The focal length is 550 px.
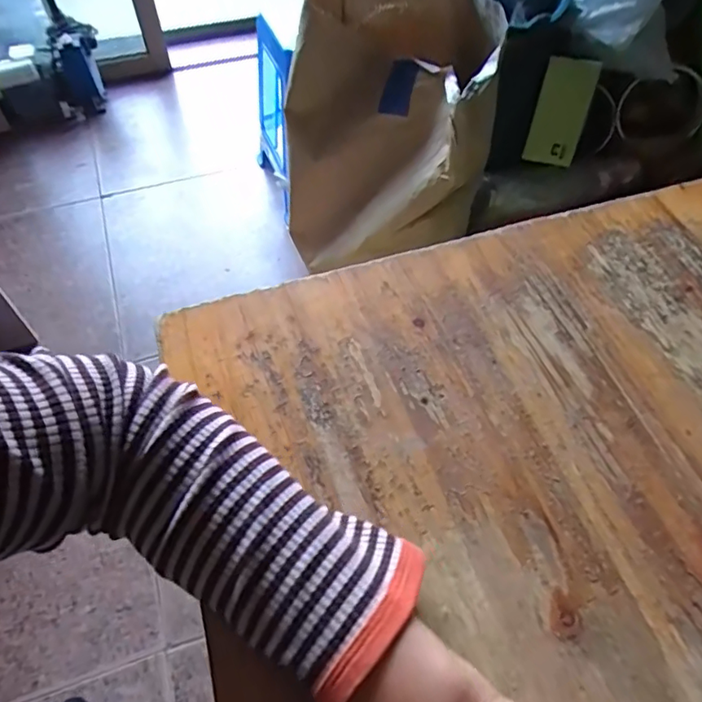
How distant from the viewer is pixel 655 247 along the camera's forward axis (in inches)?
16.64

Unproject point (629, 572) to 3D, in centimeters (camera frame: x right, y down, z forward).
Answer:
(14.5, 11.6, 28.9)

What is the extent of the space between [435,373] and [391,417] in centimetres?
4.4

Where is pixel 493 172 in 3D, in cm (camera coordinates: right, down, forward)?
(30.2, -37.8, 117.4)

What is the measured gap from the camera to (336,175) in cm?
106.9

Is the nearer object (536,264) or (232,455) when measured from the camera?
(232,455)

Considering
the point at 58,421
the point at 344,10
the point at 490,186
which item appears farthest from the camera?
the point at 490,186

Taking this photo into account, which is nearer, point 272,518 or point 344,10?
point 272,518

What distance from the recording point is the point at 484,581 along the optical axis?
0.288 m

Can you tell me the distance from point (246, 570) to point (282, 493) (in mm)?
36

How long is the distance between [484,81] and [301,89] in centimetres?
34.3

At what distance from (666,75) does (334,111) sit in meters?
0.690

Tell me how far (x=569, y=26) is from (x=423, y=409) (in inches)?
42.82

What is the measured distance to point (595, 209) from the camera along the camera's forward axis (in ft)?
1.470

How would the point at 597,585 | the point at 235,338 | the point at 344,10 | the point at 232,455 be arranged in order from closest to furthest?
the point at 232,455 < the point at 597,585 < the point at 235,338 < the point at 344,10

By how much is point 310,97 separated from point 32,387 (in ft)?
3.014

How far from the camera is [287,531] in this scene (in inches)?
9.49

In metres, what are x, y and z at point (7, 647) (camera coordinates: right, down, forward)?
(-0.576, 0.497, 0.932)

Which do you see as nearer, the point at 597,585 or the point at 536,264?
the point at 597,585

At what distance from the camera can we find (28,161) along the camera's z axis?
1.465 metres

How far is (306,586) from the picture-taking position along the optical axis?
229 millimetres

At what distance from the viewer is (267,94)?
1571 millimetres

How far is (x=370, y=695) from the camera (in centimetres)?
21.1
